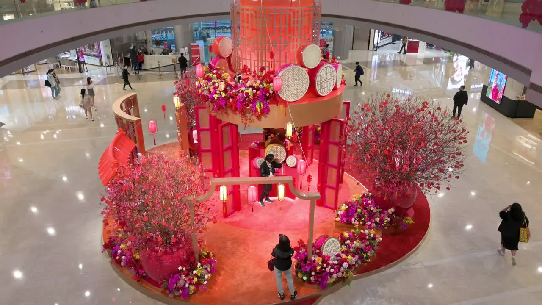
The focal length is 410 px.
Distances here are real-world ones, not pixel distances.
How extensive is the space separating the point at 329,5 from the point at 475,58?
8.22m

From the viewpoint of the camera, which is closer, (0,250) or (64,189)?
(0,250)

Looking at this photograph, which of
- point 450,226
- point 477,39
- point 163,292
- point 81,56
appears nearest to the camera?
point 163,292

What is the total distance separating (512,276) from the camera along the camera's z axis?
6.87m

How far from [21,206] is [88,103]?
17.4 feet

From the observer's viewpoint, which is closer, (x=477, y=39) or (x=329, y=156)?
(x=329, y=156)

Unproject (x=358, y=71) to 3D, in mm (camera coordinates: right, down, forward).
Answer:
(3635, -3370, 16984)

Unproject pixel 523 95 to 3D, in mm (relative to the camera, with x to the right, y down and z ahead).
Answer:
(8204, -1839, 13227)

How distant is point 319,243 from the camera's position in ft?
22.5

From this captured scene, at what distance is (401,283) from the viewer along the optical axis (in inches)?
266

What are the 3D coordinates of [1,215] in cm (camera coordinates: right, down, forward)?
(-559, 130, 843)

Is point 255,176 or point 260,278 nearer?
point 260,278

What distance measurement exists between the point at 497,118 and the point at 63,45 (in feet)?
44.8

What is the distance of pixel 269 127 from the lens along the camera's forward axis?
293 inches

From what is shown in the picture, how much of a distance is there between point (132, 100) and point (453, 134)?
694cm

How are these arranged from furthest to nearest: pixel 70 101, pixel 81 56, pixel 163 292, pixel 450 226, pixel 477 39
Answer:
1. pixel 81 56
2. pixel 70 101
3. pixel 477 39
4. pixel 450 226
5. pixel 163 292

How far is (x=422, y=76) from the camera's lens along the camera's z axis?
1917 centimetres

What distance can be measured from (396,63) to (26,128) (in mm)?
17592

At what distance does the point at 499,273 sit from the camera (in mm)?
6945

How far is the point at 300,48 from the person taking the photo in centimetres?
713

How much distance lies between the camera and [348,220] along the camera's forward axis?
790 centimetres

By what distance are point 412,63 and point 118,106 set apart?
17.5m

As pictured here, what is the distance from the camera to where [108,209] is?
6.62m
